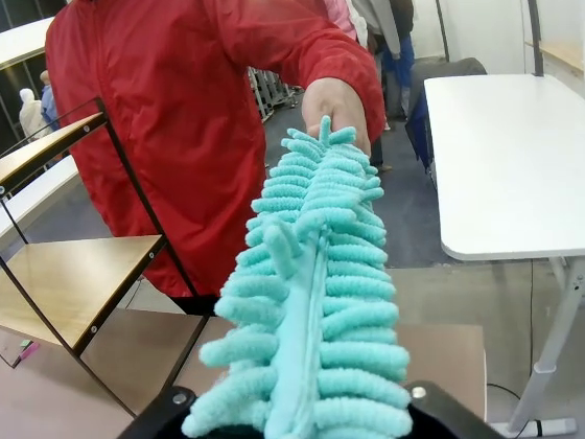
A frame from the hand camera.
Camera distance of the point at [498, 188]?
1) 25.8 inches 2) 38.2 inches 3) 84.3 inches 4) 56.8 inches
1)

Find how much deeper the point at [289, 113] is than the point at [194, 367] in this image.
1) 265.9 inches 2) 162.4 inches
2)

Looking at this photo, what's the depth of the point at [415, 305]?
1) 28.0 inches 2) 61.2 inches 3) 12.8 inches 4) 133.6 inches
2)

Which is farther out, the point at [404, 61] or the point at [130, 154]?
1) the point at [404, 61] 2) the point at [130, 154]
1)

